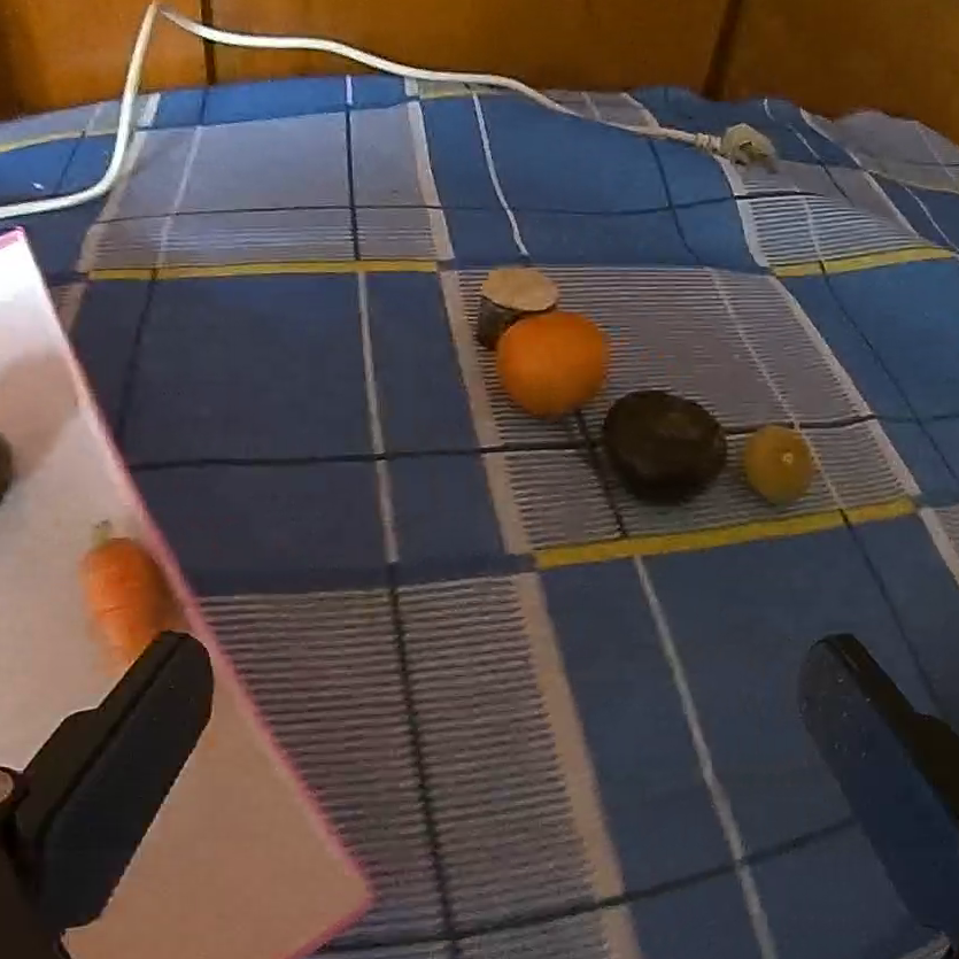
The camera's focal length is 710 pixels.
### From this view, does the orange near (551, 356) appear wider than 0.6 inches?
yes

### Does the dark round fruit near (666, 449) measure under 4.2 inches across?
yes

